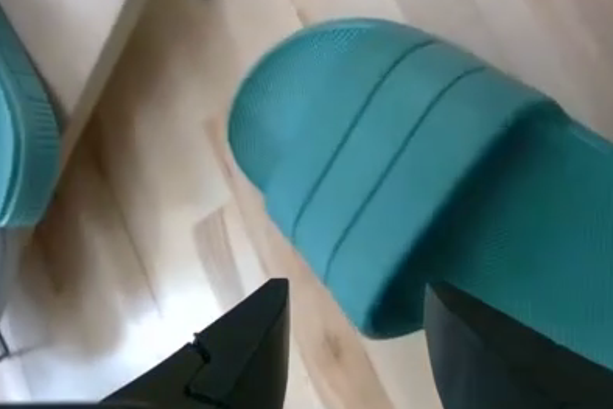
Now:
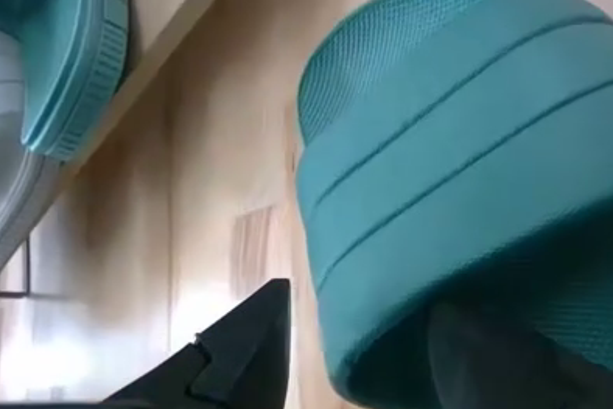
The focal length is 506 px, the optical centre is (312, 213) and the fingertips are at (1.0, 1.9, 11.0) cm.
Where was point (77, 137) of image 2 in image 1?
[39, 203]
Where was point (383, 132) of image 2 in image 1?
[322, 160]
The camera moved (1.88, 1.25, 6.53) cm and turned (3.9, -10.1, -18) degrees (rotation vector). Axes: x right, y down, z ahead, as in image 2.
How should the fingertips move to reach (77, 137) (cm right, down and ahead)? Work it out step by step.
In image 1: (39, 203)
Lens distortion: small
With the camera's turn undone = (39, 203) rotated by (-3.9, 10.1, 18) degrees = (154, 172)
Shift in x = 154 − 77 = 77 px
Pixels from centre = 154 − 312 = -158 px
Depth = (focal length × move right − pixels from centre × move ahead) / shift = (506 × 1.88 − (-158) × 6.53) / 77 = (951.28 − (-1031.74)) / 77 = 1983.02 / 77 = 25.8 cm
Right of the camera ≈ -12.1 cm
Down from the camera ≈ -3.9 cm
Offset = (right, down, depth) − fingertips = (-12.1, -3.9, 25.8) − (1.0, 1.9, 11.0) = (-13.1, -5.8, 14.8) cm
Would closing now pinch that exact spot? no
